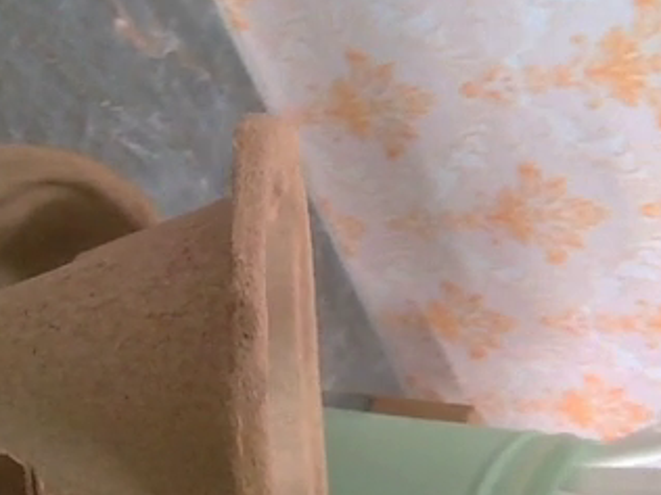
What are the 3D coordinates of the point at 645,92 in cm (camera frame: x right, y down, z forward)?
(12.4, -6.1, 33.9)

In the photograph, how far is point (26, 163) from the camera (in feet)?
0.499

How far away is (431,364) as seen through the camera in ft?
1.652

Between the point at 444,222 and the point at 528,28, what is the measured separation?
0.383 ft

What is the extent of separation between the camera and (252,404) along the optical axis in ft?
0.285

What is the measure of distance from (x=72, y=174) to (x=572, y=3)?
23.1 centimetres

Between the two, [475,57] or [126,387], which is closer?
[126,387]

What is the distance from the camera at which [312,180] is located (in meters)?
0.434

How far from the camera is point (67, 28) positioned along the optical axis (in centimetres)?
28.7

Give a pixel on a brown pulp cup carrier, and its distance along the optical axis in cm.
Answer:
(120, 360), 11.1 cm

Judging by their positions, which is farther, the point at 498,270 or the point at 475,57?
the point at 498,270

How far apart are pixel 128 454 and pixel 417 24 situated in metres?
0.280

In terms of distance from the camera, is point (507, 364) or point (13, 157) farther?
point (507, 364)

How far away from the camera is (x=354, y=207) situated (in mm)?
440

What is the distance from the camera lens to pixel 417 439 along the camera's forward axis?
272mm

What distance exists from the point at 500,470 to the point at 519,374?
0.245 metres

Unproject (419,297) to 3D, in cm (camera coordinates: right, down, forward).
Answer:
(4.9, 2.9, 47.1)

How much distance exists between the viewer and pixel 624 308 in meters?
0.418
